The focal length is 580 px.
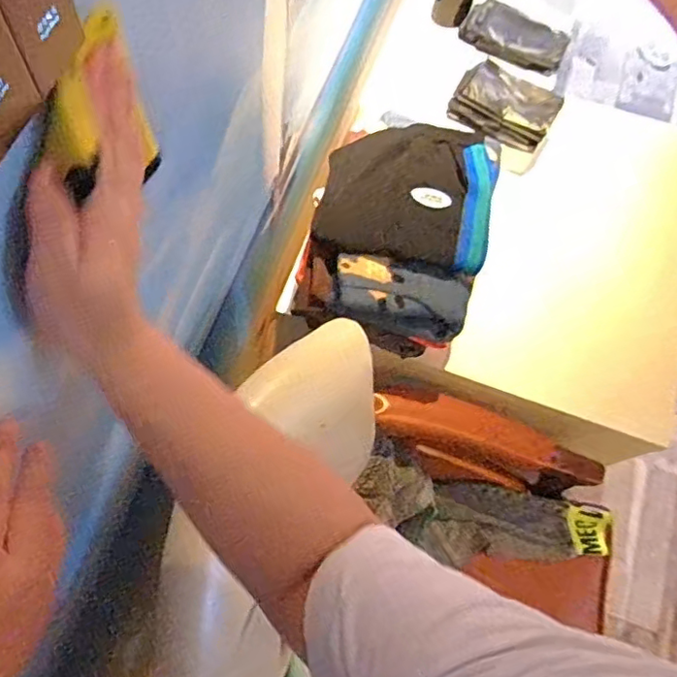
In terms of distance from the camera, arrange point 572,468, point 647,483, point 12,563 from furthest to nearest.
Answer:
point 647,483 → point 572,468 → point 12,563

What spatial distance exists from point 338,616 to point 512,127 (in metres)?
0.871

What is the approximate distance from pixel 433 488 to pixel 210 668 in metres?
0.522

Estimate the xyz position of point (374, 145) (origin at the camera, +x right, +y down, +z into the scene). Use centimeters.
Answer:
(4.6, -27.3, 85.7)

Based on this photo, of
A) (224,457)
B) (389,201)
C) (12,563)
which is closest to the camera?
(12,563)

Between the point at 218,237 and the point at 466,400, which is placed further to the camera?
the point at 466,400

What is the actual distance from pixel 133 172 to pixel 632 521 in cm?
165.9

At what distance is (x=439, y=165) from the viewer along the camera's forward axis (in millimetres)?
805

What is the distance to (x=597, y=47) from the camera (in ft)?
6.669

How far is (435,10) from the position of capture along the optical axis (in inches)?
42.17

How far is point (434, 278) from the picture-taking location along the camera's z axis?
2.547 feet

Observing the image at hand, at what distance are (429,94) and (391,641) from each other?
95.2cm

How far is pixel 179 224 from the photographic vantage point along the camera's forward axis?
0.534 metres

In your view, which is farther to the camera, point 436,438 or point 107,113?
point 436,438

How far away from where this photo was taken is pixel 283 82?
70.1cm

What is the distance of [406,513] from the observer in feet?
3.162

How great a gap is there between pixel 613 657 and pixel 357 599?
0.125 metres

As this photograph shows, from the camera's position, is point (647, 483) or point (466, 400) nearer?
point (466, 400)

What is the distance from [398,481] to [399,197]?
1.479ft

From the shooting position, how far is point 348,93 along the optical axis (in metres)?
1.057

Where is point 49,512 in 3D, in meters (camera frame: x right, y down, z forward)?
(-0.183, 0.111, 0.341)

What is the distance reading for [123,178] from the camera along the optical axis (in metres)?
0.317

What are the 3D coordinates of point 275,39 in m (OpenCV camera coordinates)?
(-0.068, -0.310, 0.610)
